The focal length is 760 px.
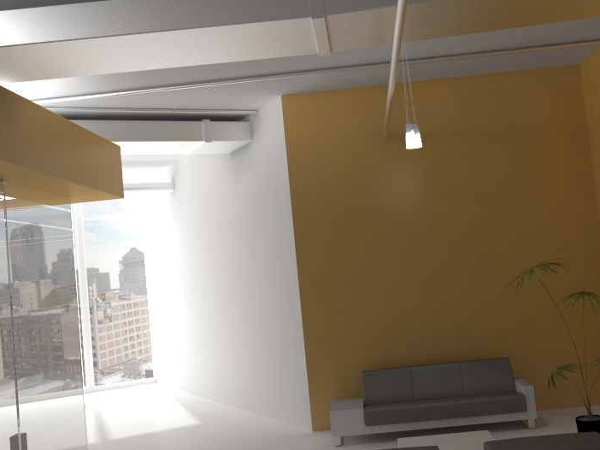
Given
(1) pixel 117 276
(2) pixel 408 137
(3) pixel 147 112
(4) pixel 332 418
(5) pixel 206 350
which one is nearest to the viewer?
(2) pixel 408 137

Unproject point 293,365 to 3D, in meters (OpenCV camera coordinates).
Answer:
(-0.08, 1.91, 10.41)

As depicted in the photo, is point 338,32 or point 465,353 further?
point 465,353

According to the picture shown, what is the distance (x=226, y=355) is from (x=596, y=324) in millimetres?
6035

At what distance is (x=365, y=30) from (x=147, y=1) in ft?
5.83

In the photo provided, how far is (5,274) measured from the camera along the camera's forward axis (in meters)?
7.74

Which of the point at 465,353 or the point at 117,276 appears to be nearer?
the point at 465,353

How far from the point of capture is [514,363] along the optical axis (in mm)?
9799

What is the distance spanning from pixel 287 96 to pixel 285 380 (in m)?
3.95

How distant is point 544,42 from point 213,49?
4349mm

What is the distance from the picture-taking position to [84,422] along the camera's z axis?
9347mm

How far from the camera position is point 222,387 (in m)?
13.1

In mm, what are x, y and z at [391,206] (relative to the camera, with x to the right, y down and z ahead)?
(1217, -251, 10072)

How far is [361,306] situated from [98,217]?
894 centimetres

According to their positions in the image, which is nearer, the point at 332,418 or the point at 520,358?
the point at 332,418

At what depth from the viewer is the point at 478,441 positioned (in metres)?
7.80

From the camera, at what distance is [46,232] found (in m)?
8.79

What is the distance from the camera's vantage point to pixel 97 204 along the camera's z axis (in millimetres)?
17113

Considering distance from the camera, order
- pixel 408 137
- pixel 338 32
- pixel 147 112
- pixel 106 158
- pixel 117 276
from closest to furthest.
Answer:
pixel 338 32
pixel 408 137
pixel 106 158
pixel 147 112
pixel 117 276

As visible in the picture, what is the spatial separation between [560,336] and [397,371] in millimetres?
2205

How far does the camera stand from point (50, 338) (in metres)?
8.61

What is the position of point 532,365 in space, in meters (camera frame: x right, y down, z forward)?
(3.03, 1.83, 9.78)

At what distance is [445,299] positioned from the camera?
391 inches
